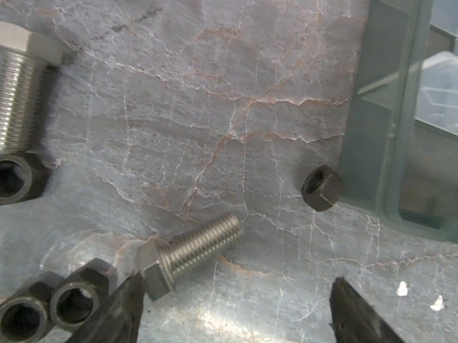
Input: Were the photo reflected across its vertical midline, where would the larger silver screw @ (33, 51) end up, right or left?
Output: right
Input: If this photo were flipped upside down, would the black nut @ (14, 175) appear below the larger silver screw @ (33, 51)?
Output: no
